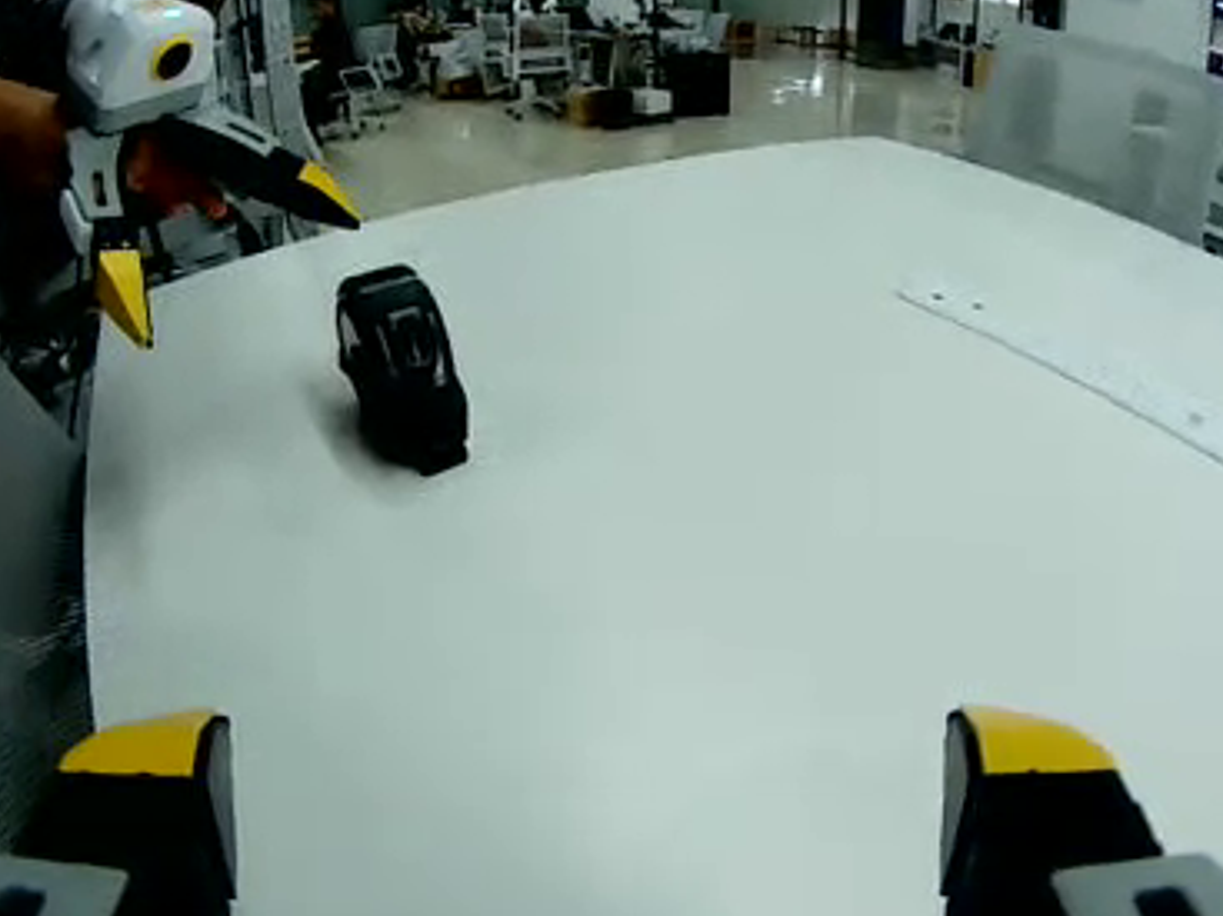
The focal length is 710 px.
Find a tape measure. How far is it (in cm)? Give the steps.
Location: (404, 368)
Opposite edges: (367, 271), (435, 473)
Size in pixels = √((435 − 367)² + (473 − 271)²) = 213 px
Real size ≈ 10.8 cm
Depth = focal length × real size ÷ size in pixels = 710 × 10.8 ÷ 213 = 36.0 cm
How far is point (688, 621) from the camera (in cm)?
26.3
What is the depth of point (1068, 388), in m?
0.400
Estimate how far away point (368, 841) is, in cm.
18.1
